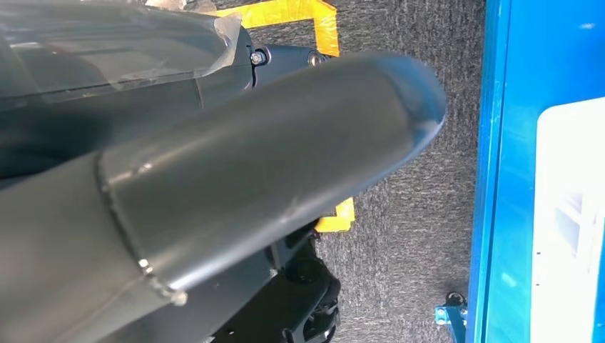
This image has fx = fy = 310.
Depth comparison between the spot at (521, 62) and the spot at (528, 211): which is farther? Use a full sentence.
Of the spot at (521, 62) and the spot at (528, 211), the more remote from the camera is the spot at (528, 211).
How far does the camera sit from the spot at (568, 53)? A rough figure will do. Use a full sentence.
The spot at (568, 53) lies at roughly 13 in from the camera.
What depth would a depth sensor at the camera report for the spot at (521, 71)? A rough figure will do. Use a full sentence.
The spot at (521, 71) appears at a camera distance of 13 in.
